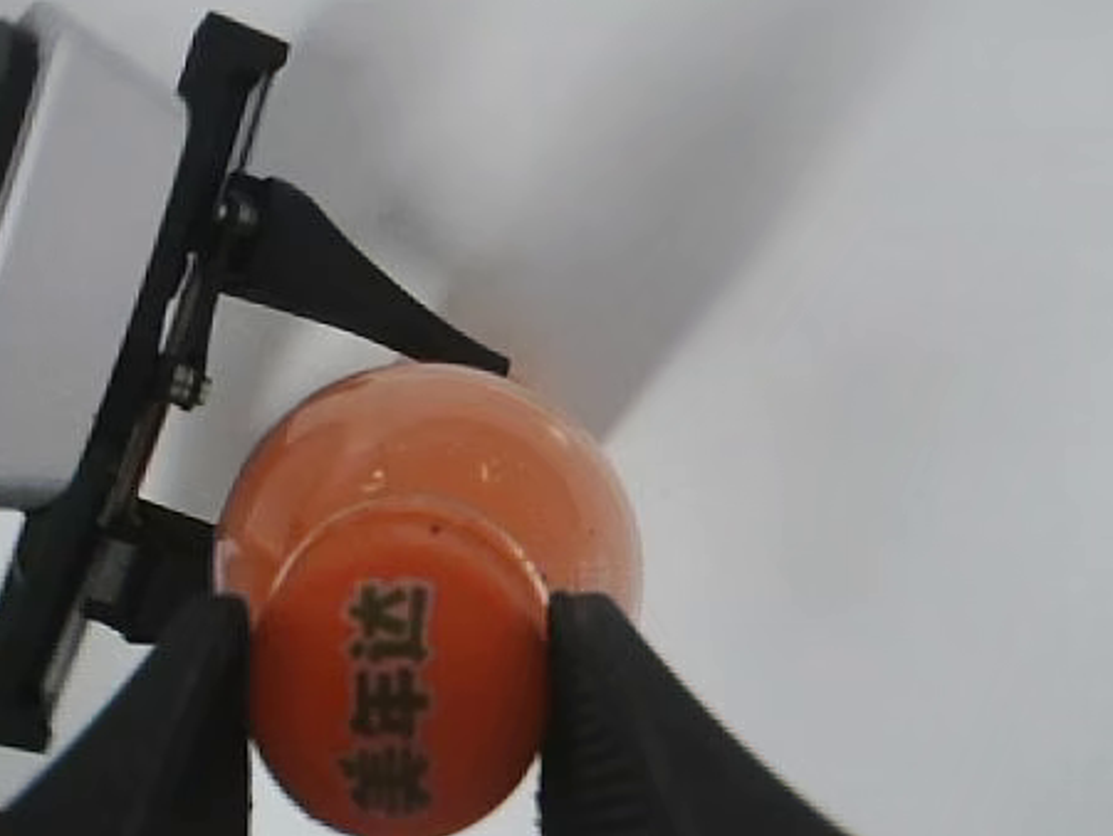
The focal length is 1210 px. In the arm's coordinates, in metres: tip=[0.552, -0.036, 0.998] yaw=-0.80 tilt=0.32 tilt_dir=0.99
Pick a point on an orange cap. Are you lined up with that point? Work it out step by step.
Orange cap: pixel (396, 676)
Where the gripper would land: (402, 692)
Gap right in the picture ~ 0.000 m
Gap up in the picture ~ 0.006 m
Picture right, in the arm's axes = (cos(yaw), sin(yaw)) = (cos(-0.80), sin(-0.80)) = (0.697, -0.717)
Picture up, in the arm's axes = (-sin(yaw), cos(yaw)) = (0.717, 0.697)
Move = gap right * picture right + gap up * picture up = 0.000 * (0.697, -0.717) + 0.006 * (0.717, 0.697) = (0.004, 0.004) m
New position = tip + move = (0.552, -0.036) + (0.004, 0.004) = (0.556, -0.032) m
Length of the move = sqrt(0.004**2 + 0.004**2) = 0.006 m
Lined up (within 0.02 m)? 0.006 < 0.02, so yes
